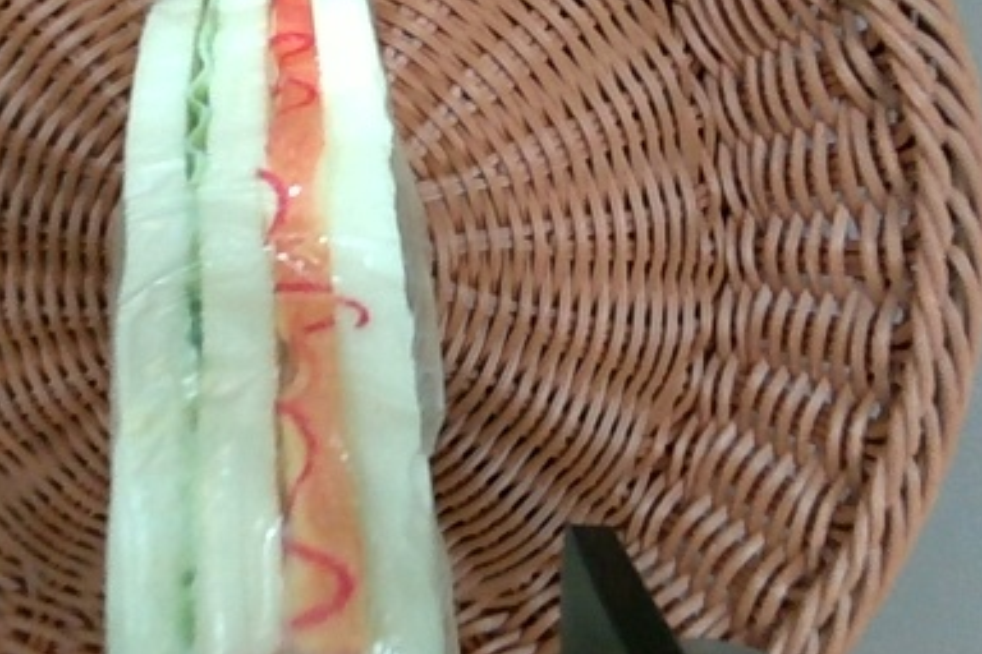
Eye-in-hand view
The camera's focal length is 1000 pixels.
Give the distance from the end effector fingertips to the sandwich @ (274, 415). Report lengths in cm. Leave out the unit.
2.8
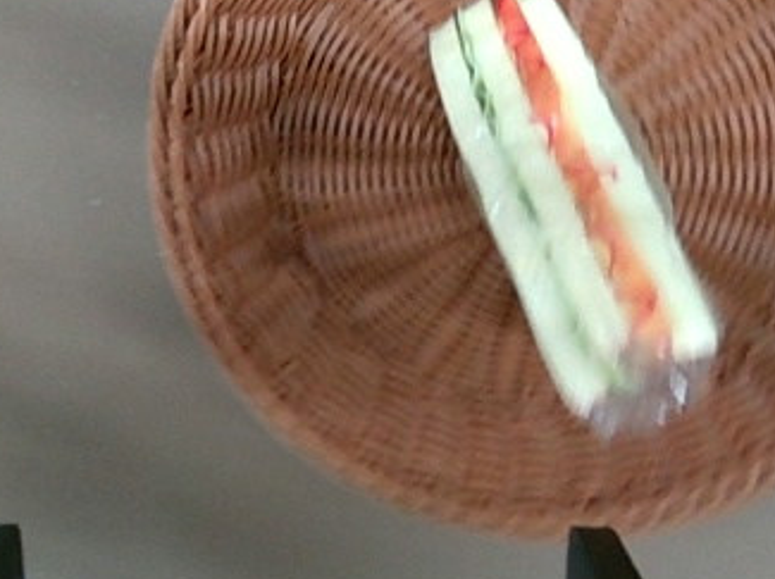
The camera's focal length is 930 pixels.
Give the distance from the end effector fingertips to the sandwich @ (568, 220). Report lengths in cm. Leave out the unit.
14.8
